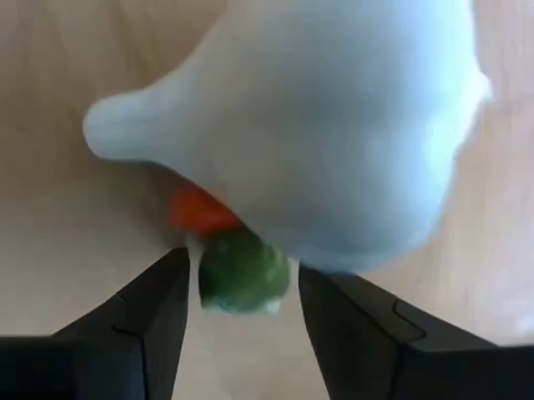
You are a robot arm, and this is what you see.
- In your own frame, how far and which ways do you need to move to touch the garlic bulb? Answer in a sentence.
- The fingertips need to go 0.4 cm to the right, 4.9 cm up and 4.1 cm back.
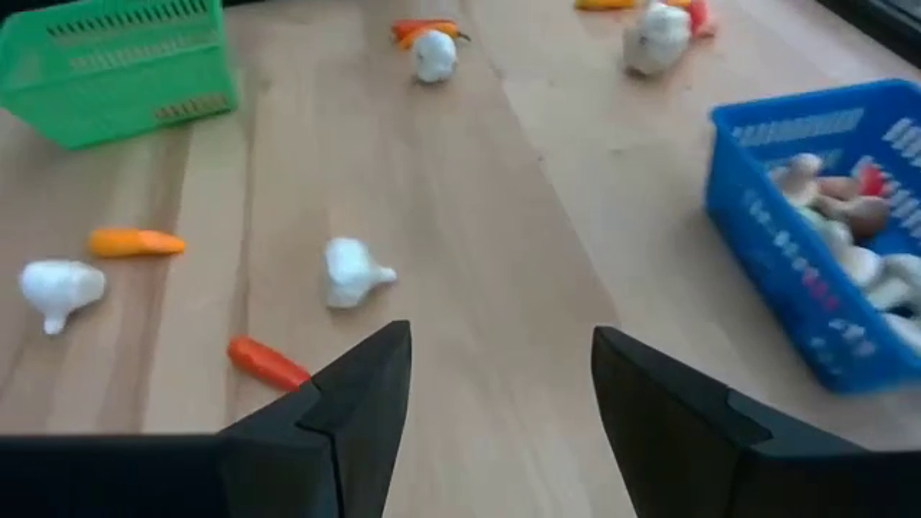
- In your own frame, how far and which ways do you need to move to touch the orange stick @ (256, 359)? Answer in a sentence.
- The fingertips need to go 11.0 cm to the left, 6.6 cm down and 9.5 cm forward.
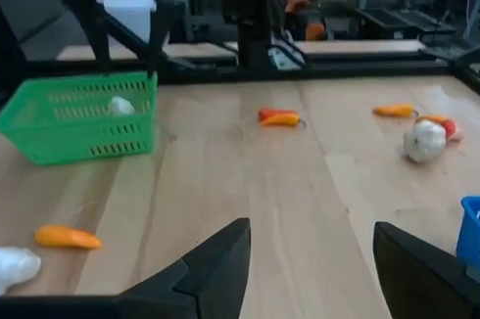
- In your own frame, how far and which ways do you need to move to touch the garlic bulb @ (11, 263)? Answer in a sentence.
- The fingertips need to go 21.4 cm to the left, 8.5 cm down and 9.8 cm forward.
